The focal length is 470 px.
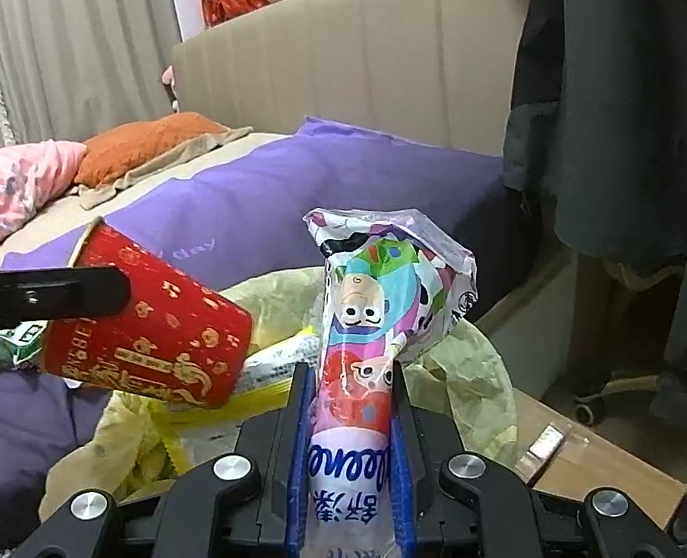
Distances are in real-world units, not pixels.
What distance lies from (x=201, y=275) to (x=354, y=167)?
328 millimetres

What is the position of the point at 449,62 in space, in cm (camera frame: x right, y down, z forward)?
(17.4, -35.3, 69.7)

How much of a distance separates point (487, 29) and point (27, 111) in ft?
7.184

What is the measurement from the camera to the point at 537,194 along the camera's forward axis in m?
0.562

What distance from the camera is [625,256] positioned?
1.350 ft

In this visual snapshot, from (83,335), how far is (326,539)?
0.127 meters

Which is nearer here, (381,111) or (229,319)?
(229,319)

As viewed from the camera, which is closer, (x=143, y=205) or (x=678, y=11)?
(x=678, y=11)

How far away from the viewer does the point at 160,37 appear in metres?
2.135

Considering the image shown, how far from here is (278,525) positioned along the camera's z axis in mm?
70

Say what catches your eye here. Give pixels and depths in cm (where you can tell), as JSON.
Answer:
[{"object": "red paper cup", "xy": [151, 329], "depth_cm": 18.0}, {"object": "cartoon-printed tissue packet", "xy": [382, 282], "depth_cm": 12.1}, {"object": "yellow bag", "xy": [466, 382]}]

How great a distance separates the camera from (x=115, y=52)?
6.616 ft

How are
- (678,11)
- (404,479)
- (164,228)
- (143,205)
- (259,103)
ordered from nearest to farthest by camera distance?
(404,479) → (678,11) → (164,228) → (143,205) → (259,103)

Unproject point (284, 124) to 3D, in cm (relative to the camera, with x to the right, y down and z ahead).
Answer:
(-15.0, -38.9, 113.8)

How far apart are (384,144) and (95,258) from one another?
2.289ft

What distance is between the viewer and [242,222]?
0.614 metres

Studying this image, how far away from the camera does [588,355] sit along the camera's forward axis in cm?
93.1

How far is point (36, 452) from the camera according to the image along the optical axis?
298mm
